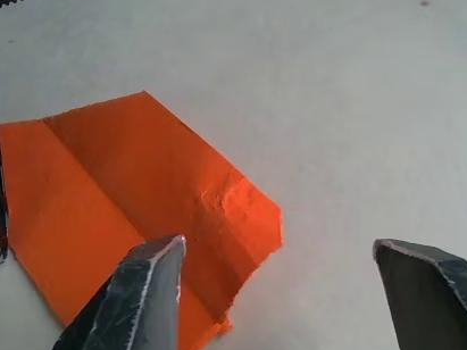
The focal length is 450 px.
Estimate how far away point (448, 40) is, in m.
0.19
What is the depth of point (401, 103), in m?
0.18
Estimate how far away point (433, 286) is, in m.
0.08
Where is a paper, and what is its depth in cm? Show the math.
Pixel: (108, 176)
Opposite edges: (48, 302), (194, 133)
Size in the image = √((194 - 48)² + (302 - 133)²) = 223 px
Real size ≈ 7.0 cm
Depth = focal length · real size / size in the image = 450 · 7.0 / 223 = 14.1 cm
